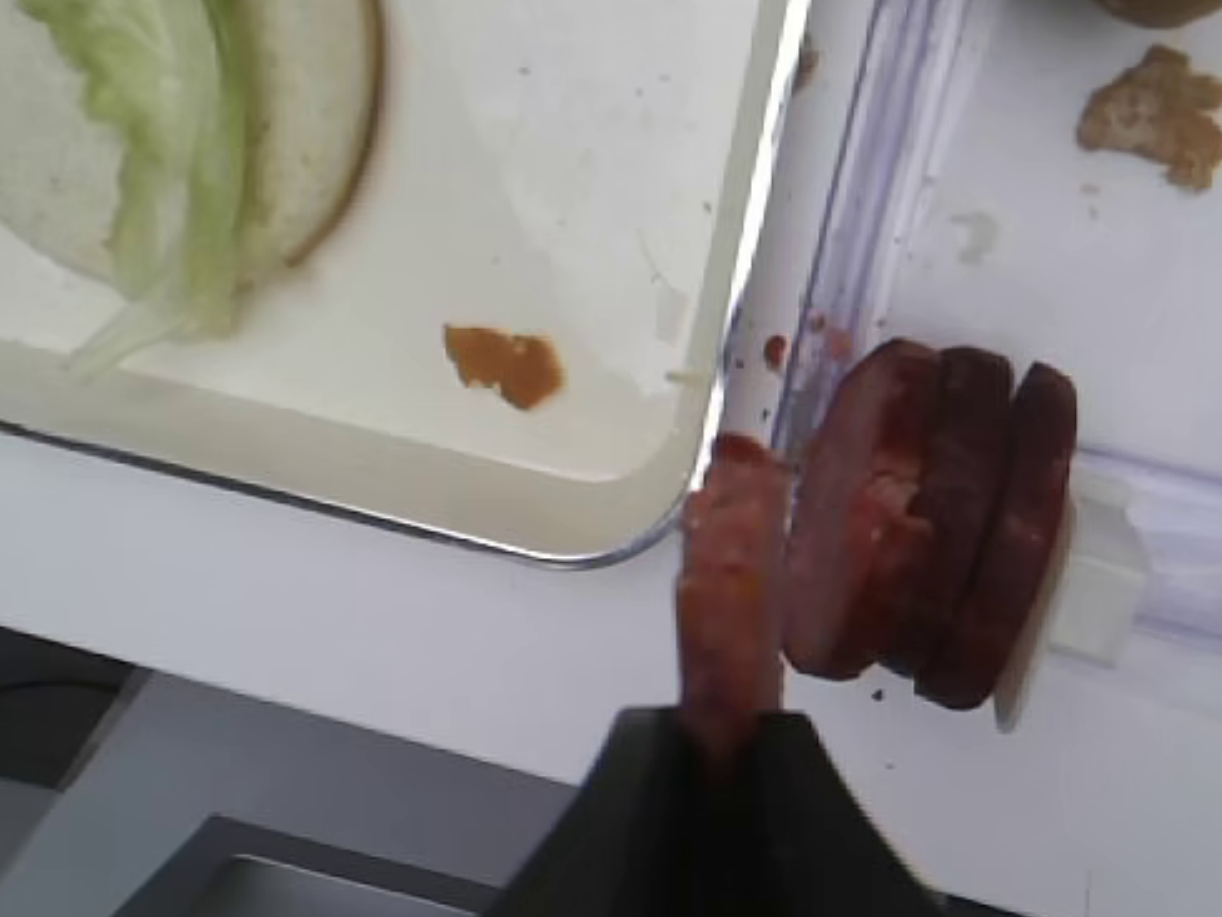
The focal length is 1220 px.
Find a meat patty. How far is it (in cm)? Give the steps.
Position in the image: (1015, 557)
Opposite edges: (955, 706), (1068, 380)
Size in the image = √((1068 − 955)² + (706 − 380)²) = 345 px
Real size ≈ 5.7 cm
Distance = focal length × real size ÷ size in the image = 1220 × 5.7 ÷ 345 = 20.2 cm
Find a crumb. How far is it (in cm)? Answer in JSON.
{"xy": [1153, 113], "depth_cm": 21.9}
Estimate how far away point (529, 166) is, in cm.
23.7
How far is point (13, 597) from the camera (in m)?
0.28
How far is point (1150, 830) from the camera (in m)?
0.26
